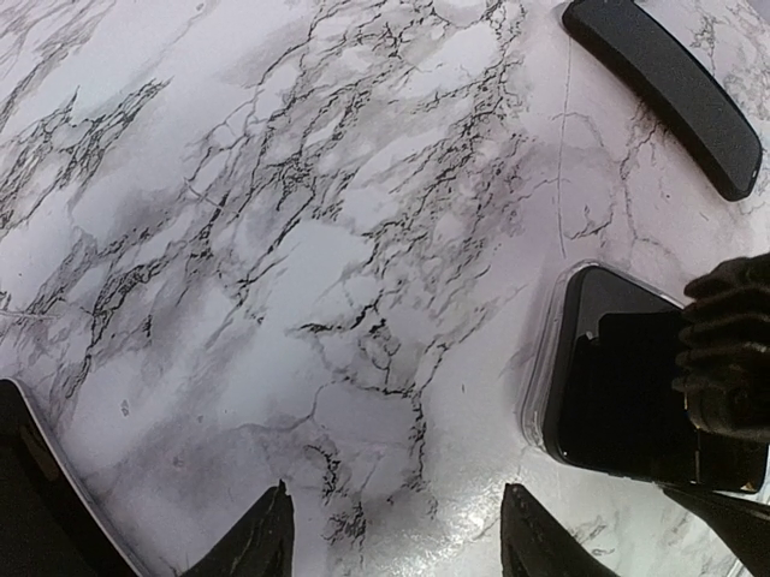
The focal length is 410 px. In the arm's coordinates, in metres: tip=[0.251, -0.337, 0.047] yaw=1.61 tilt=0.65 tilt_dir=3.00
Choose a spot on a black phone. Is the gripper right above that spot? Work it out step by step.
Black phone: at (616, 420)
Where the gripper would land: (382, 475)
Error right in the image ~ 0.079 m
Error up in the image ~ 0.015 m
Image right, in the arm's axes = (cos(yaw), sin(yaw)) = (cos(1.61), sin(1.61)) = (-0.039, 0.999)
Image up, in the arm's axes = (-sin(yaw), cos(yaw)) = (-0.999, -0.039)
Move = error right * image right + error up * image up = 0.079 * (-0.039, 0.999) + 0.015 * (-0.999, -0.039) = (-0.018, 0.078) m
New position = tip + move = (0.251, -0.337) + (-0.018, 0.078) = (0.233, -0.259) m
Length of the move = sqrt((-0.018)**2 + 0.078**2) = 0.080 m
Lined up (within 0.02 m)? 0.080 >= 0.02, so no
